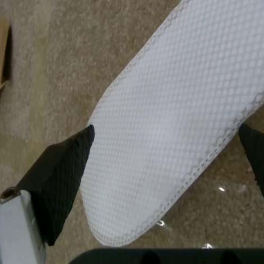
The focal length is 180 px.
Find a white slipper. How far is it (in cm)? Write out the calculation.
Location: (204, 99)
Endpoints: (140, 50), (232, 138)
Span in the image = √((232 − 140)² + (138 − 50)²) = 127 px
Actual span ≈ 10.0 cm
Distance = focal length × actual span / span in the image = 180 × 10.0 / 127 = 14.2 cm
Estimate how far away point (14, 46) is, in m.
0.31
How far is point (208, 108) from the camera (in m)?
0.13
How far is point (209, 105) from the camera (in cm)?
13.3
